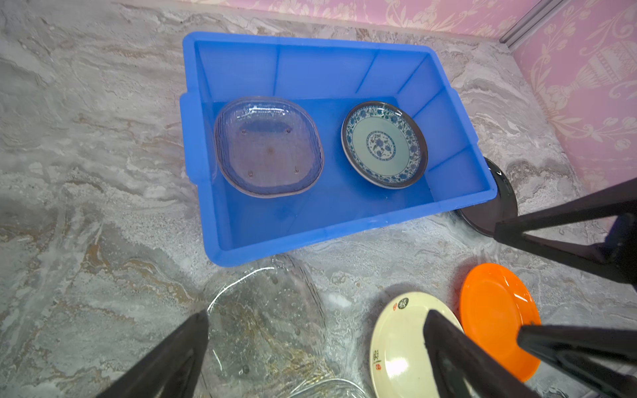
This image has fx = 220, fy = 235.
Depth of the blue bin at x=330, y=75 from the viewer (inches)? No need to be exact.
14 inches
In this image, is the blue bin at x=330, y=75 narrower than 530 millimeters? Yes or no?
Yes
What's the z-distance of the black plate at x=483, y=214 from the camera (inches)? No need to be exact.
16 inches
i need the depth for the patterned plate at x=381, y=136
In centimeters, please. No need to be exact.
38 centimeters
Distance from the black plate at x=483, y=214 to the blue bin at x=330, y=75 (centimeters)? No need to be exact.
35 centimeters
